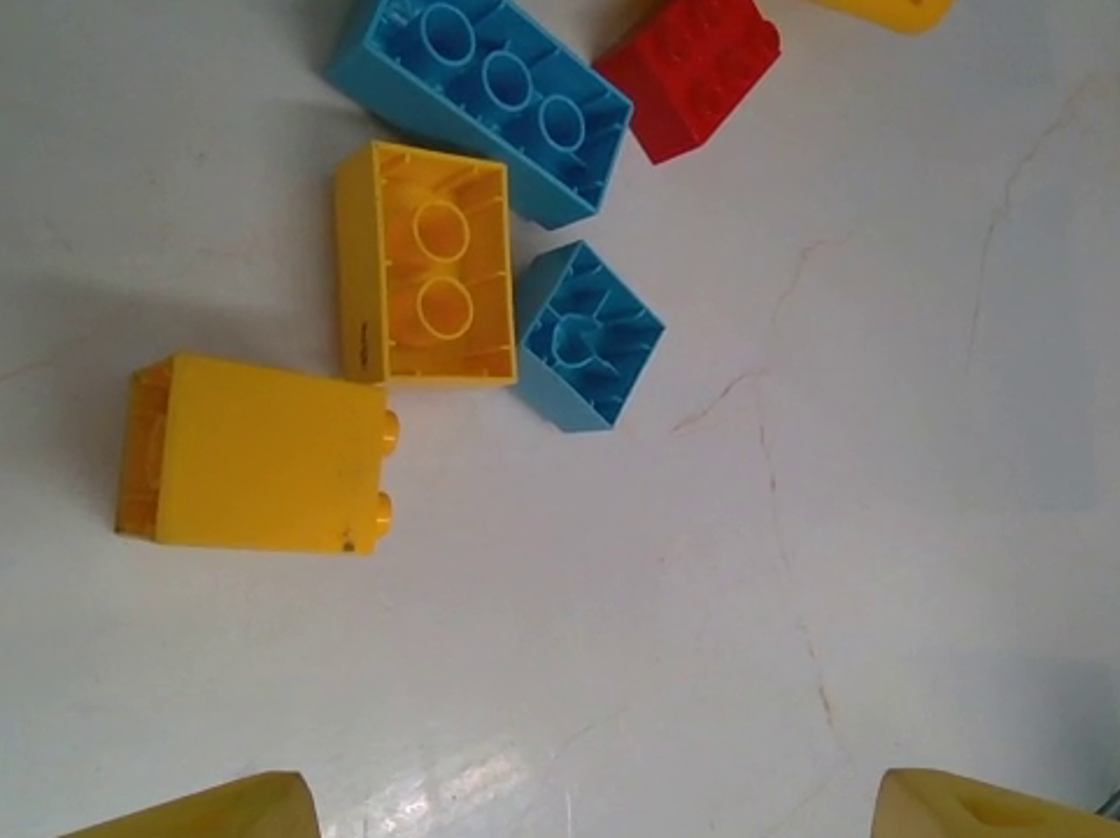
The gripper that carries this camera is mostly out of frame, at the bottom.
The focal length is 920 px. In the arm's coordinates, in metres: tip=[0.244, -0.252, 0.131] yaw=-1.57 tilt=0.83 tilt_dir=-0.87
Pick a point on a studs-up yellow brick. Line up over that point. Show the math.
Studs-up yellow brick: pixel (247, 457)
Spot straight below the gripper: (226, 680)
Gap right in the picture ≈ -0.007 m (as if seen from straight overhead; perspective puts the point's pixel right of the landing spot)
Gap up in the picture ≈ 0.043 m
Picture right, in the arm's axes = (cos(yaw), sin(yaw)) = (cos(-1.57), sin(-1.57)) = (0.001, -1.000)
Picture up, in the arm's axes = (-sin(yaw), cos(yaw)) = (1.000, 0.001)
Move = gap right * picture right + gap up * picture up = -0.007 * (0.001, -1.000) + 0.043 * (1.000, 0.001) = (0.043, 0.007) m
Target = tip + move = (0.244, -0.252) + (0.043, 0.007) = (0.287, -0.245) m
Length of the move = sqrt(0.043^2 + 0.007^2) = 0.044 m
Lined up before the move (within 0.02 m)? 0.044 >= 0.02, so no
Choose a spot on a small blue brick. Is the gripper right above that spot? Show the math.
Small blue brick: pixel (585, 334)
Spot straight below the gripper: (226, 680)
Gap right in the picture ≈ 0.082 m
Gap up in the picture ≈ 0.077 m
Picture right, in the arm's axes = (cos(yaw), sin(yaw)) = (cos(-1.57), sin(-1.57)) = (0.001, -1.000)
Picture up, in the arm's axes = (-sin(yaw), cos(yaw)) = (1.000, 0.001)
Move = gap right * picture right + gap up * picture up = 0.082 * (0.001, -1.000) + 0.077 * (1.000, 0.001) = (0.077, -0.082) m
Target = tip + move = (0.244, -0.252) + (0.077, -0.082) = (0.321, -0.334) m
Length of the move = sqrt(0.077^2 + (-0.082)^2) = 0.112 m
Lined up (within 0.02 m)? 0.112 >= 0.02, so no
